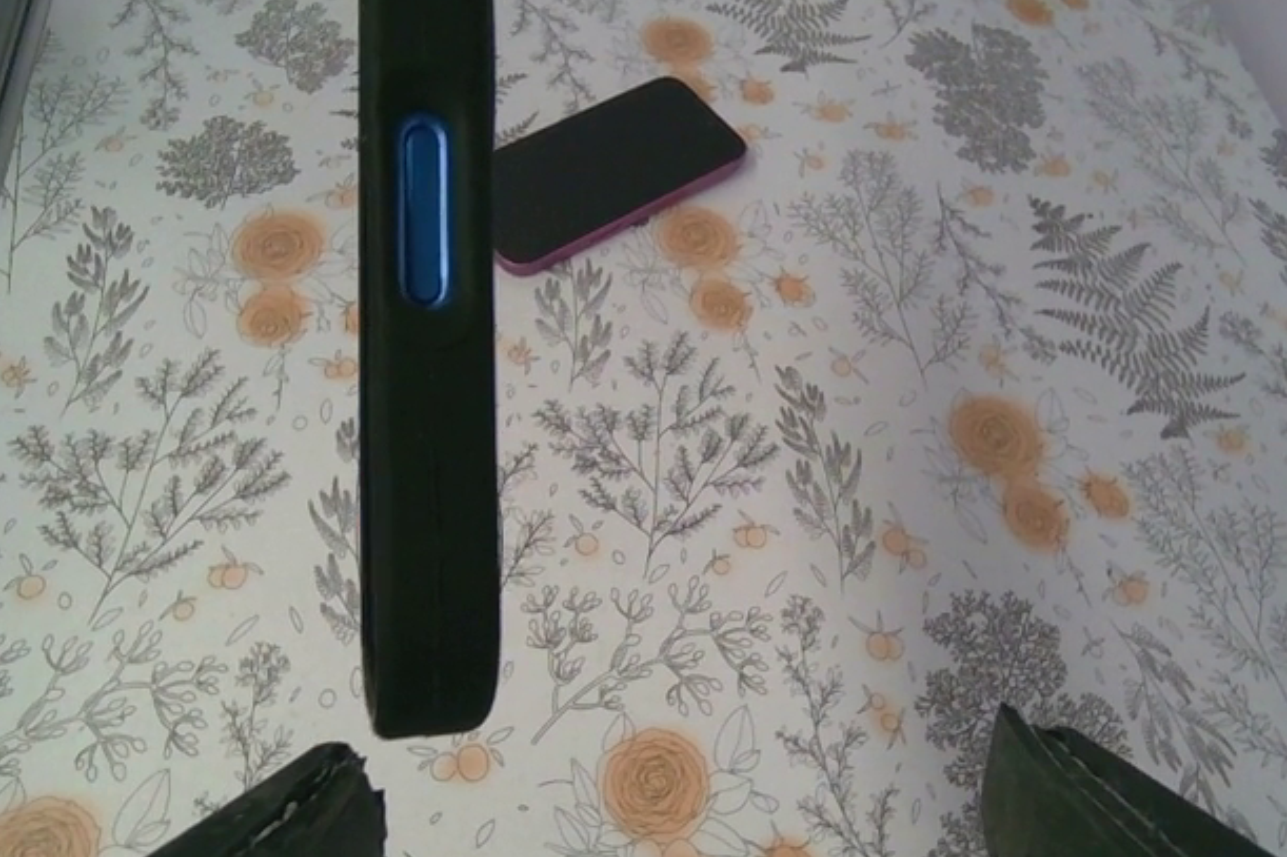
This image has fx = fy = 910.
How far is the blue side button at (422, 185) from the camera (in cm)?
9.1
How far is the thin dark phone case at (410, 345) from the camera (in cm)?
8.3
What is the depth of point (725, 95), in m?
0.500
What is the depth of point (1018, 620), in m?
0.376
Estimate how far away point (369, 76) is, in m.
0.086
